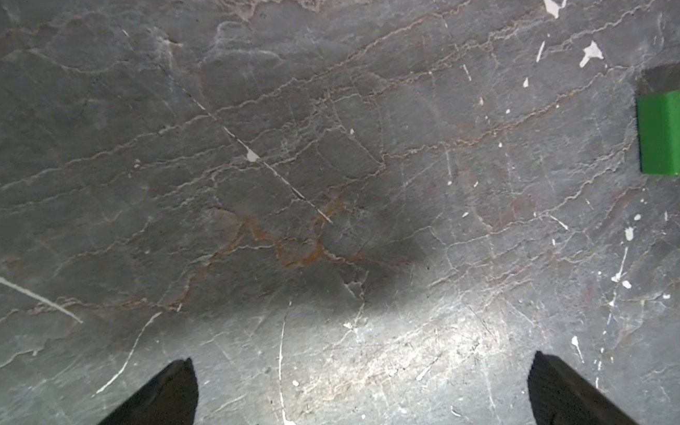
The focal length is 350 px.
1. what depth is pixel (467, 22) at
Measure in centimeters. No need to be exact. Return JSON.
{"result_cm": 13}
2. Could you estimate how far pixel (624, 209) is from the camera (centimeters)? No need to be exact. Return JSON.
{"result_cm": 14}
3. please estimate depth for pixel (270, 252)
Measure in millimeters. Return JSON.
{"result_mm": 130}
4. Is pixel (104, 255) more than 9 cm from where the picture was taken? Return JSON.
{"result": true}
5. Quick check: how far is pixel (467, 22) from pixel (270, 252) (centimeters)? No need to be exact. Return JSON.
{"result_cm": 11}
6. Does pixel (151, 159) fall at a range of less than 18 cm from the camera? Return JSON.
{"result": true}
